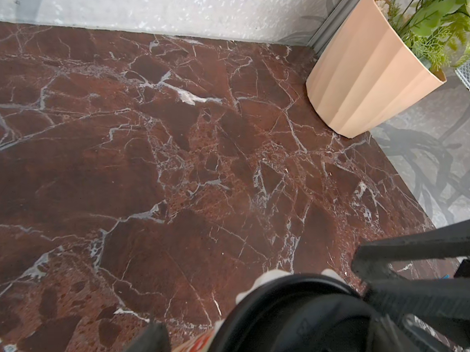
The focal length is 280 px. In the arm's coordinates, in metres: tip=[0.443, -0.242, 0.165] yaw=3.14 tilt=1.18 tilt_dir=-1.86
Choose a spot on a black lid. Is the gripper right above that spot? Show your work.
Black lid: at (303, 340)
Where the gripper would land: (268, 335)
Gap right in the image ≈ 0.000 m
Gap up in the image ≈ -0.003 m
Image right, in the arm's axes = (cos(yaw), sin(yaw)) = (cos(3.14), sin(3.14)) = (-1.000, 0.002)
Image up, in the arm's axes = (-sin(yaw), cos(yaw)) = (-0.002, -1.000)
Move = gap right · image right + gap up · image up = 0.000 · (-1.000, 0.002) + (-0.003) · (-0.002, -1.000) = (0.000, 0.003) m
New position = tip + move = (0.443, -0.242) + (0.000, 0.003) = (0.443, -0.239) m
Distance to move = √(0.000² + 0.003²) = 0.003 m
Lined up (within 0.02 m)? 0.003 < 0.02, so yes
